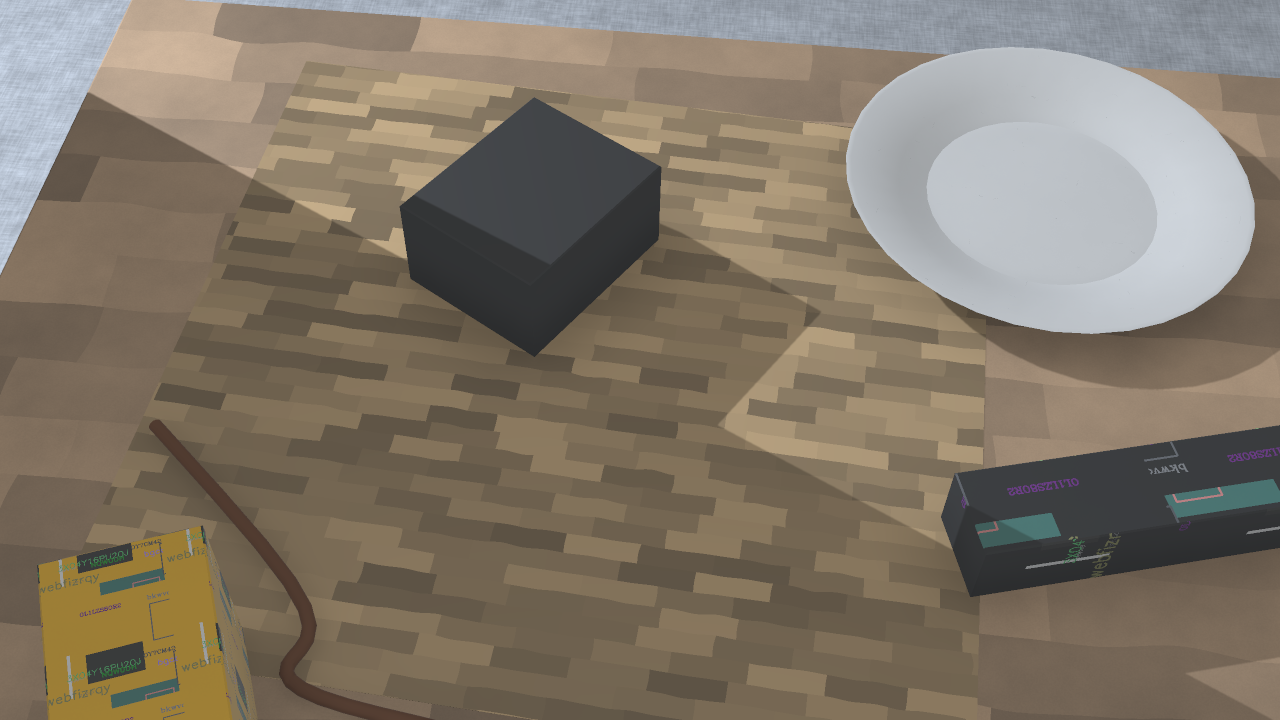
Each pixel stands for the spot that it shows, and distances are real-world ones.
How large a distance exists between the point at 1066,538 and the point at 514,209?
0.323m

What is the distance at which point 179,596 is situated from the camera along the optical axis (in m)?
0.608

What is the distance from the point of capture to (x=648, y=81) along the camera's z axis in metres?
0.945

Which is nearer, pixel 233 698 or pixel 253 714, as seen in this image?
pixel 233 698

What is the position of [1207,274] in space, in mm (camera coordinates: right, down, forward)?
(311, -47, 827)

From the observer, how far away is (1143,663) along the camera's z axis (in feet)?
2.289

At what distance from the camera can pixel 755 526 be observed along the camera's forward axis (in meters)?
0.741

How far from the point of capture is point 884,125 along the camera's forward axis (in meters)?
0.899

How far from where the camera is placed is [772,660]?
2.281 ft

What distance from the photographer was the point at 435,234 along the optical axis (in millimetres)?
787

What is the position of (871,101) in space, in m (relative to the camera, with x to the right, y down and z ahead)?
(0.139, -0.155, 0.905)

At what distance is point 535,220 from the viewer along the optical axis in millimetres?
787

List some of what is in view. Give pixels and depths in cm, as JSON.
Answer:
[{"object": "box", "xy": [532, 224], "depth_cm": 78.5}]

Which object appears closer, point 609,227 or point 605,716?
point 605,716

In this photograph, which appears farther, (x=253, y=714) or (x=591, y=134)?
(x=591, y=134)

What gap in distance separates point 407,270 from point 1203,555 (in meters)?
0.442

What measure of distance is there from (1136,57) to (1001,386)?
5.795ft

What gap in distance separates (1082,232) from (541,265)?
32.0 centimetres
